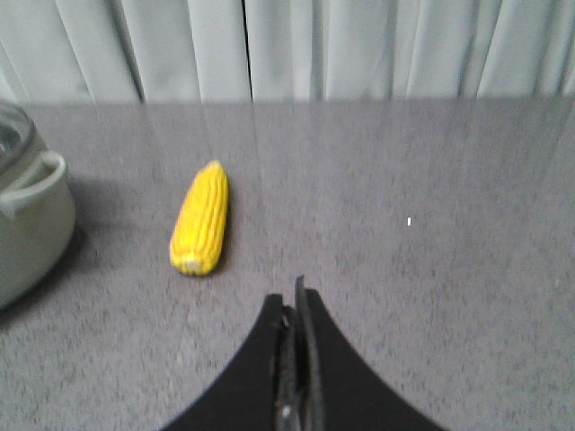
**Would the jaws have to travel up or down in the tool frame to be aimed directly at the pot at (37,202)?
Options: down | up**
down

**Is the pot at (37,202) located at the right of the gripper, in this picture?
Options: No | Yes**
No

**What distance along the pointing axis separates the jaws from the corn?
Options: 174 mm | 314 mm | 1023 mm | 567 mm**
314 mm

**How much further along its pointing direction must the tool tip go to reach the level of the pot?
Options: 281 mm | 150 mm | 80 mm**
281 mm

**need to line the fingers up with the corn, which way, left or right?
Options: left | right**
left

